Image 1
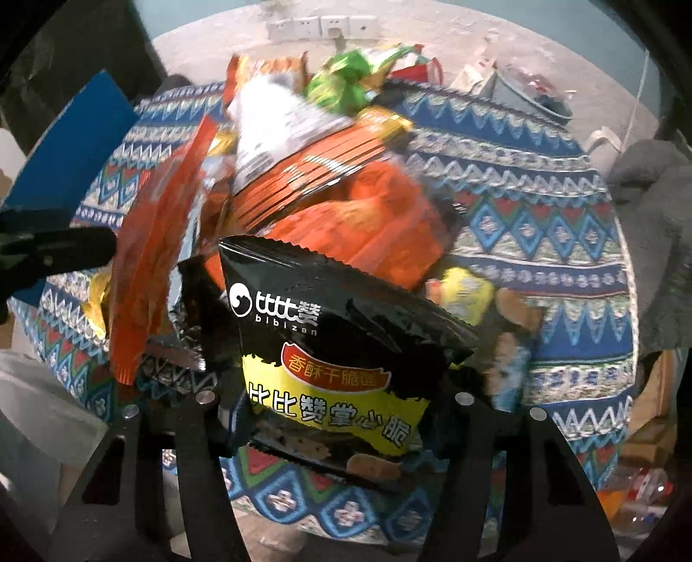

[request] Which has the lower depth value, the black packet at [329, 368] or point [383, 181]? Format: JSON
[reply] {"answer": "black packet at [329, 368]"}
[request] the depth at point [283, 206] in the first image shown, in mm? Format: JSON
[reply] {"answer_mm": 140}
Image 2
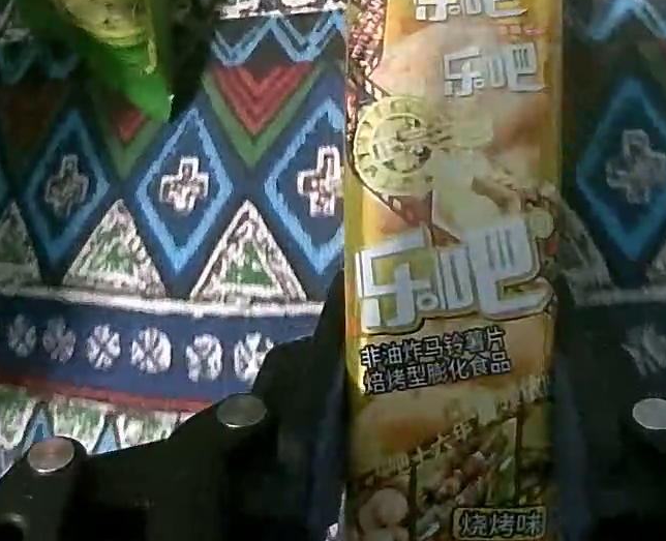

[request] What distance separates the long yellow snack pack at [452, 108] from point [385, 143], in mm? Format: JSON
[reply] {"answer_mm": 12}
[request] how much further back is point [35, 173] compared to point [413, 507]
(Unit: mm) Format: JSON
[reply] {"answer_mm": 70}
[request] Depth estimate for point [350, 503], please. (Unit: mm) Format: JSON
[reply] {"answer_mm": 98}
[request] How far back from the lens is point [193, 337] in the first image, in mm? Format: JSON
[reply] {"answer_mm": 132}
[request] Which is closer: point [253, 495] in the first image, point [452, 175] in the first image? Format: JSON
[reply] {"answer": "point [253, 495] in the first image"}
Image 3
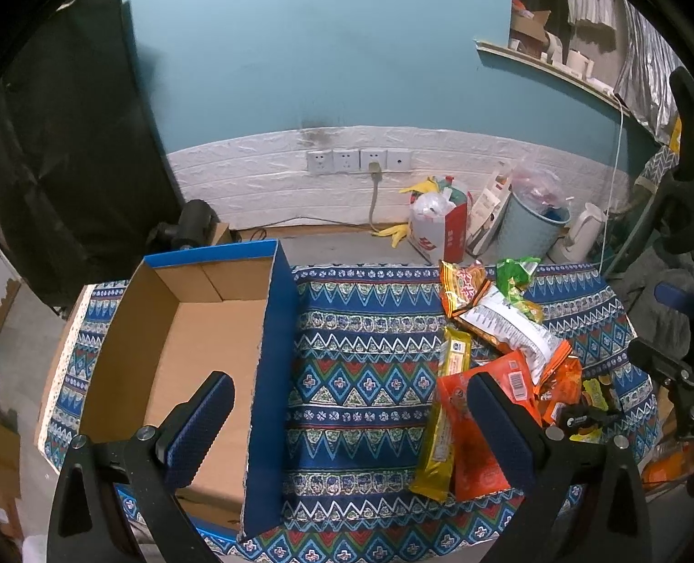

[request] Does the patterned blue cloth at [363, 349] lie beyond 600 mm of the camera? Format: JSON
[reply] {"answer": false}
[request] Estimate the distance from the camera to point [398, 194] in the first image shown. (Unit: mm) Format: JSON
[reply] {"answer_mm": 123}
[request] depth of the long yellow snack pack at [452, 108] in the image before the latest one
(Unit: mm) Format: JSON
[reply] {"answer_mm": 96}
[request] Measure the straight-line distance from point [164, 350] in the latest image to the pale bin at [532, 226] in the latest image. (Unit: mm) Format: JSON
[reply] {"answer_mm": 1004}
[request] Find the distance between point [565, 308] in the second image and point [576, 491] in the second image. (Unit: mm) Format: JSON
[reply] {"answer_mm": 34}
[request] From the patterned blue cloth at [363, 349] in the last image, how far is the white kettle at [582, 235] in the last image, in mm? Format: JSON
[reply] {"answer_mm": 1105}
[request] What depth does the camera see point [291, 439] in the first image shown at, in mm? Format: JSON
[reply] {"answer_mm": 85}
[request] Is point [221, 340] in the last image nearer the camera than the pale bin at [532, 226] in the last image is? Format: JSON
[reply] {"answer": true}
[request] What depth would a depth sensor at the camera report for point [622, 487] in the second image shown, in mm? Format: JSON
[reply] {"answer_mm": 70}
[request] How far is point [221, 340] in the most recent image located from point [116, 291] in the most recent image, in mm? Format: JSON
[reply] {"answer_mm": 303}
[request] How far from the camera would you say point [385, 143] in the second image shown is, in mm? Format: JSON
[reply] {"answer_mm": 98}
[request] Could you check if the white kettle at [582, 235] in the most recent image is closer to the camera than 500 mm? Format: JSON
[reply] {"answer": false}
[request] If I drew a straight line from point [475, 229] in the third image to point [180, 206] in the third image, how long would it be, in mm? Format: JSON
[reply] {"answer_mm": 1081}
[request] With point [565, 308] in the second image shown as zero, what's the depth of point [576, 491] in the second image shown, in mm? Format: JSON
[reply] {"answer_mm": -25}
